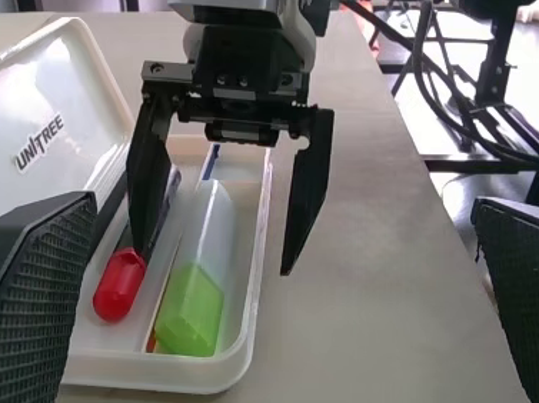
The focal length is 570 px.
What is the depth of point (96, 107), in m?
0.342
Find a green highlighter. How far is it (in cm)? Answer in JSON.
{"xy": [188, 320], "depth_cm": 21.2}
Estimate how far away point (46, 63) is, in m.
0.301
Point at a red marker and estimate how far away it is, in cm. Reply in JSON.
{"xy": [125, 273], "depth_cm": 24.5}
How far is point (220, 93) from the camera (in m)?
0.252
